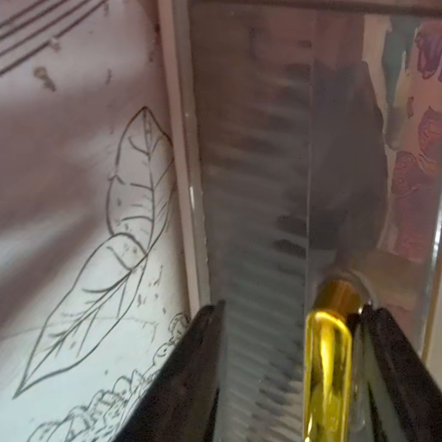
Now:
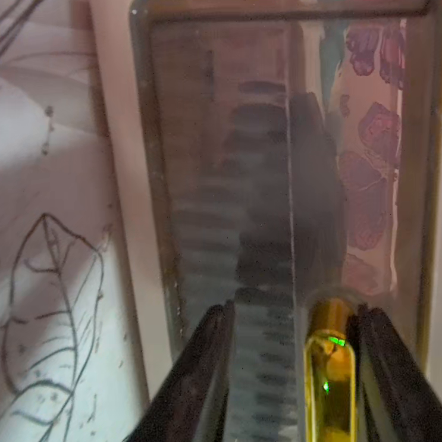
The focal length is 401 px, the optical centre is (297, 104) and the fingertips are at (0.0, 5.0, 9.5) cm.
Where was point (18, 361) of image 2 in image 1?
[115, 210]
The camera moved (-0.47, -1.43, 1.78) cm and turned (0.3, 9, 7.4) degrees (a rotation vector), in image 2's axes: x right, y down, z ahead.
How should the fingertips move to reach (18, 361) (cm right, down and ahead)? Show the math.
Same point in image 1: (115, 210)
Lens distortion: small
With the camera's turn undone = (115, 210) rotated by (-0.3, -9, -7.4) degrees = (50, 251)
Disparity in y = 251 - 361 = -110 px
Pixels from centre = 251 - 104 = 147 px
Depth = (focal length * move down - pixels from centre * move ahead) / disparity = (401 * (-1.43) - 147 * 1.78) / (-110) = (-573.43 - 261.66) / (-110) = -835.09 / (-110) = 7.6 cm
Right of the camera ≈ -5.3 cm
Down from the camera ≈ 4.6 cm
Offset = (right, down, depth) - fingertips = (-5.3, 4.6, 7.6) - (0.0, 5.0, 9.5) = (-5.3, -0.4, -1.9) cm
If I closed now, would that point be between the fingertips? no
